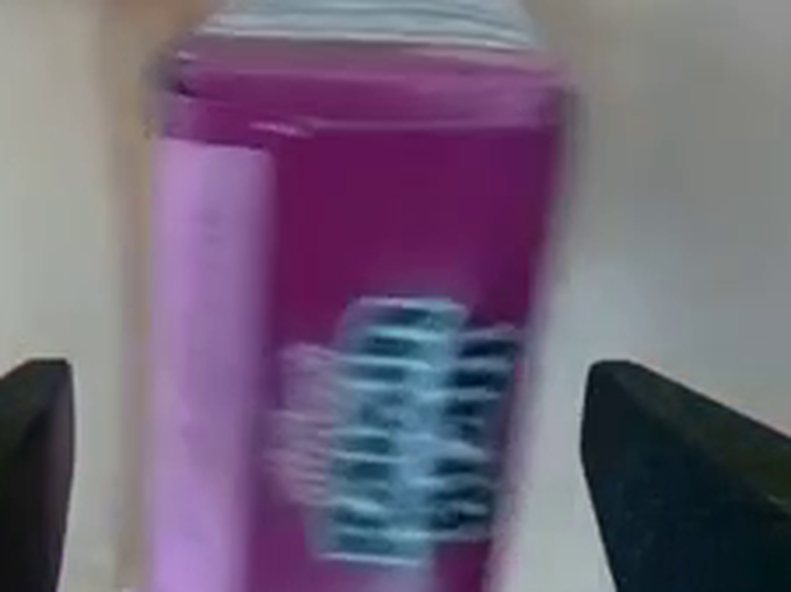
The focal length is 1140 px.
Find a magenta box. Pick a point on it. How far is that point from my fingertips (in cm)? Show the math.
Where the fingertips would meet: at (346, 419), depth ≈ 11.0 cm
Magenta box: at (362, 387), depth ≈ 11.2 cm
Ahead = object depth - fingertip depth = 11.2 - 11.0 = 0.2 cm
Right of the fingertips ≈ 0.2 cm
Down from the fingertips ≈ -0.3 cm
Total distance = √(ahead² + right² + down²) = √(0.2² + 0.2² + (-0.3)²) = 0.4 cm
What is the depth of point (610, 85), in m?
0.224
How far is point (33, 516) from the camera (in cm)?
8.9
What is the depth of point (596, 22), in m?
0.220
